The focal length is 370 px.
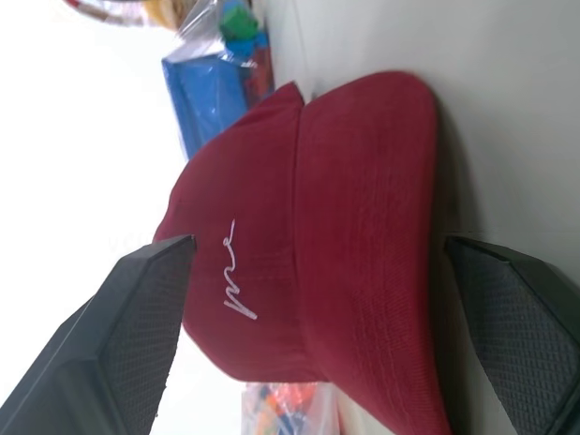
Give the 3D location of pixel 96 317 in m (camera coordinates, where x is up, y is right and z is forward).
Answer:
(-0.017, -0.033, 0.061)

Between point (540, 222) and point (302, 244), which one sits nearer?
point (540, 222)

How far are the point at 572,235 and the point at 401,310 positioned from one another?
0.129 feet

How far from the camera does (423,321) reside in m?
0.089

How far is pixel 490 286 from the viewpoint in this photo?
7.9 centimetres

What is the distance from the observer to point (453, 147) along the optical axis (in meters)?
0.095

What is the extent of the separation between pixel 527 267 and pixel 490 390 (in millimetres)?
35

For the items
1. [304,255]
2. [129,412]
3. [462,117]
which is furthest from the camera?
[304,255]

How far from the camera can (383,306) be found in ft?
0.315

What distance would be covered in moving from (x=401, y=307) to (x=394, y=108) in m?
0.054

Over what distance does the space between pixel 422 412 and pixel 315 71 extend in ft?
0.683

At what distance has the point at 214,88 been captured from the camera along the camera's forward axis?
0.430 m

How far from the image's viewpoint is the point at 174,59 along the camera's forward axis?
0.421 metres

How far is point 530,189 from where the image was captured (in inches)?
3.19

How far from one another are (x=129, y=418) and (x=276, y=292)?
106 mm

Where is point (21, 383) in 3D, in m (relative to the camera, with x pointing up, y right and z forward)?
(-0.025, -0.040, 0.054)

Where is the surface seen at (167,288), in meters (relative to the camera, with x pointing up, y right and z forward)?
(-0.016, -0.027, 0.081)

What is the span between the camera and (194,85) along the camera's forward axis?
42.8cm

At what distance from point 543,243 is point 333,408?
0.337m

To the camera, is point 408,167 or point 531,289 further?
point 408,167

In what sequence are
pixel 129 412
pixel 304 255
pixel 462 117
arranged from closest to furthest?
pixel 129 412
pixel 462 117
pixel 304 255

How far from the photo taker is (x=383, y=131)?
10.3 cm

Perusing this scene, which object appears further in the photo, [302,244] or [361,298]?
[302,244]
